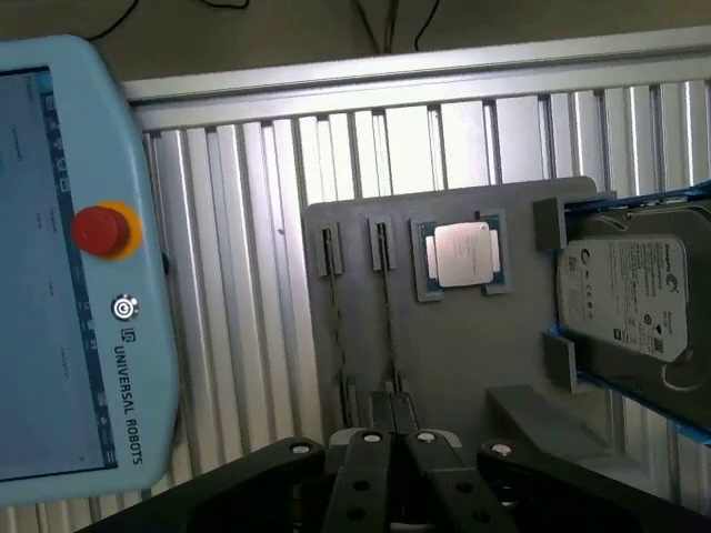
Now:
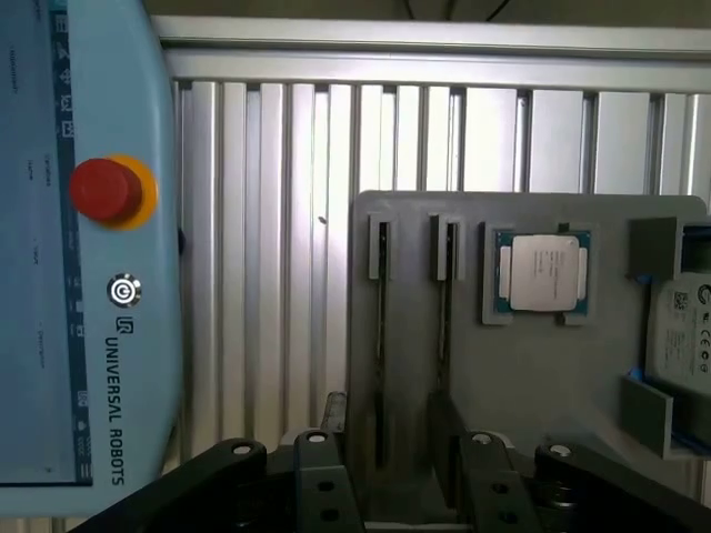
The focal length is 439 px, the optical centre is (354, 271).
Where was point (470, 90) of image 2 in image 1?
[388, 110]
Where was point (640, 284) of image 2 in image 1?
[548, 255]
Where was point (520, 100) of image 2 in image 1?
[433, 113]
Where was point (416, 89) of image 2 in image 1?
[343, 115]
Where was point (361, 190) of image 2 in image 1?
[309, 203]
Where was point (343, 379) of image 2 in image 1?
[313, 360]
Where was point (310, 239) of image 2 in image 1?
[273, 248]
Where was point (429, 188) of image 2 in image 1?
[365, 195]
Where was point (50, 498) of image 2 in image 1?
[85, 480]
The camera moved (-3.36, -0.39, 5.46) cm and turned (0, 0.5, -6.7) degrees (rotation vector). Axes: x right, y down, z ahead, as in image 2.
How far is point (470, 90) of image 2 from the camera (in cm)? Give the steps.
Same point in image 1: (388, 110)
Lens distortion: small
Corrected for the turn = (388, 110) rotated by (0, -0.5, 6.7) degrees = (403, 115)
Disparity in x = 403 − 470 = -67 px
Pixels from centre = 403 − 354 = 49 px
Depth = (focal length × move right − pixels from centre × move ahead) ÷ disparity = (439 × (-3.36) − 49 × 5.46) ÷ (-67) = (-1475.04 − 267.54) ÷ (-67) = -1742.58 ÷ (-67) = 26.0 cm
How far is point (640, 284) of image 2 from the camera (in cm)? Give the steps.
Same point in image 1: (548, 255)
Lens distortion: small
Corrected for the turn = (548, 255) rotated by (0, -0.5, 6.7) degrees = (544, 277)
Disparity in x = 544 − 640 = -96 px
Pixels from centre = 544 − 354 = 190 px
Depth = (focal length × move right − pixels from centre × move ahead) ÷ disparity = (439 × (-3.36) − 190 × 5.46) ÷ (-96) = (-1475.04 − 1037.4) ÷ (-96) = -2512.44 ÷ (-96) = 26.2 cm
